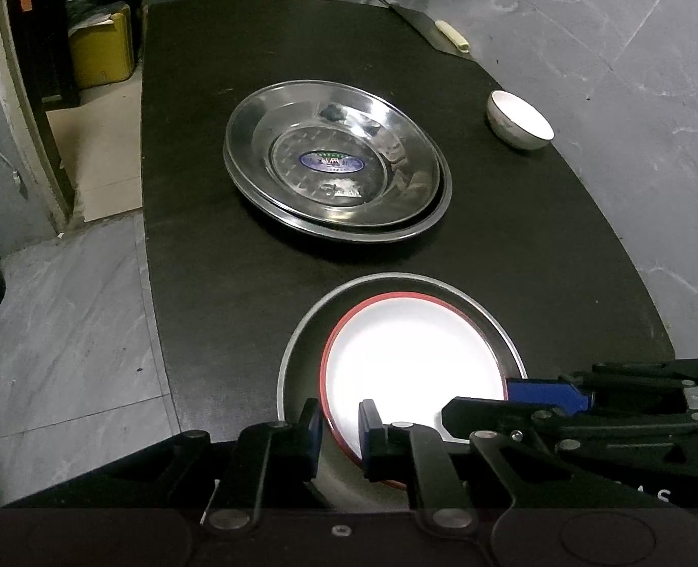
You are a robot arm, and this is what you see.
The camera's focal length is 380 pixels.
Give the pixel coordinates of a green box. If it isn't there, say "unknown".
unknown

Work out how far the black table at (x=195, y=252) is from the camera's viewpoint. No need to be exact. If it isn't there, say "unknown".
roughly 23 cm

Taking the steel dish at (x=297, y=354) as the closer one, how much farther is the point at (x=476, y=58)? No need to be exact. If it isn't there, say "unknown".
roughly 36 cm

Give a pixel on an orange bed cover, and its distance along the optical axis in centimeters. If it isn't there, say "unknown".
unknown

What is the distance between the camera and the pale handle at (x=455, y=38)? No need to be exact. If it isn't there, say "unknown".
roughly 52 cm

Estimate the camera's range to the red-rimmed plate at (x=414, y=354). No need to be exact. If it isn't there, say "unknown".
roughly 18 cm

